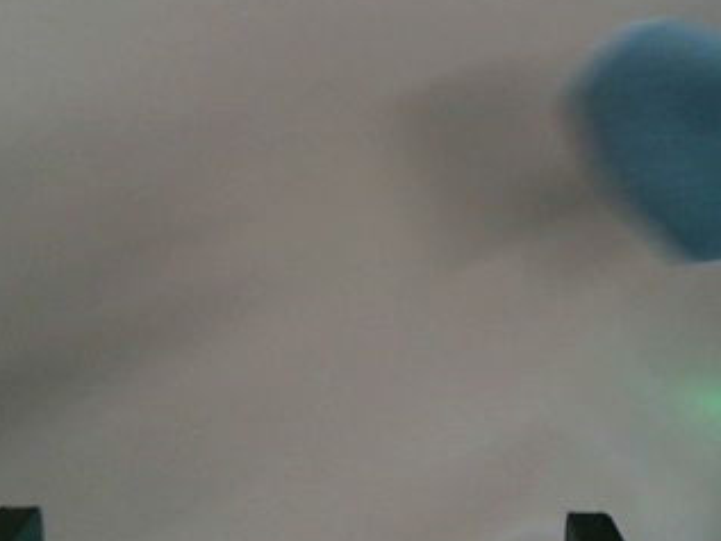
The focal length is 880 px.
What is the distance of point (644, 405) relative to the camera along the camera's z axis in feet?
2.993

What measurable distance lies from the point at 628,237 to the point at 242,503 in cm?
44.2

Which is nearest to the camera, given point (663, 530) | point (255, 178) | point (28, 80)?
point (28, 80)

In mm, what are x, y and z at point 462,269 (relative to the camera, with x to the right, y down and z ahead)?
(83, -2, 718)

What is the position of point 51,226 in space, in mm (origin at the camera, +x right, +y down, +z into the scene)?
(-180, -26, 513)

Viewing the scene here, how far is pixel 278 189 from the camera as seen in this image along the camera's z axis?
0.598m

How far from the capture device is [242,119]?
1.869ft

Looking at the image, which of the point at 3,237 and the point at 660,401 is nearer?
the point at 3,237

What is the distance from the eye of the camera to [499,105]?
0.703m

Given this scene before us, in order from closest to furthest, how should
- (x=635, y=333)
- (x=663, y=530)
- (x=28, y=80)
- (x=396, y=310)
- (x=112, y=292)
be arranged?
(x=28, y=80) < (x=112, y=292) < (x=396, y=310) < (x=635, y=333) < (x=663, y=530)

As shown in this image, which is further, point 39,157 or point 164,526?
point 164,526

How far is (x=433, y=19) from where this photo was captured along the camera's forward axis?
2.120ft

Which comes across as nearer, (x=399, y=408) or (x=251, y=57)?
(x=251, y=57)

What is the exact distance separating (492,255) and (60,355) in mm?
358

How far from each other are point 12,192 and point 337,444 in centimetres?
31.0

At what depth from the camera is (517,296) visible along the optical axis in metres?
0.762

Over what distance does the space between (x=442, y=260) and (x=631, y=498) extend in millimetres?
398

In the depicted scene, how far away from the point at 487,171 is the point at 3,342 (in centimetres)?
38.7

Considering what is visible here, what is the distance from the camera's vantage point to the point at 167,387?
0.582 m

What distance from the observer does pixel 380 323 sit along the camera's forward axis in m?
0.679

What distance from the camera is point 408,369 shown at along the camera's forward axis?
0.705m

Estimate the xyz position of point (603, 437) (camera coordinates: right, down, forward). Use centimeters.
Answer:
(23.9, 16.3, 87.9)

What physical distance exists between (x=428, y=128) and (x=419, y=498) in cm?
30.6
